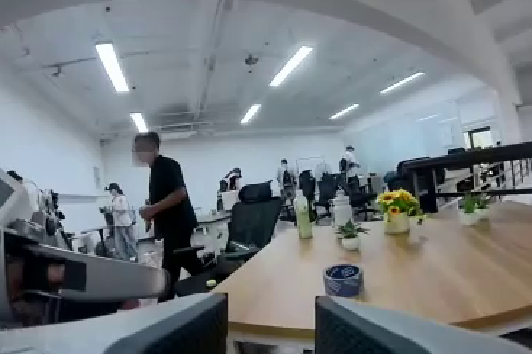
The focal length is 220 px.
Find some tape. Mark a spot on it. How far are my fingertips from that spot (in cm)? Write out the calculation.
Where the fingertips would meet: pixel (261, 295), depth: about 10.7 cm
Tape: pixel (345, 280), depth: about 42.7 cm
Forward = object depth - fingertip depth = 42.7 - 10.7 = 32.0 cm
Right of the fingertips: about 15.5 cm
Down from the fingertips: about 13.2 cm
Total distance = sqrt(forward^2 + right^2 + down^2) = sqrt(32.0^2 + 15.5^2 + 13.2^2) = 37.9 cm
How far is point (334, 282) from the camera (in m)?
0.438
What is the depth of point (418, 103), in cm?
454.0
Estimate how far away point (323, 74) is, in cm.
457.2
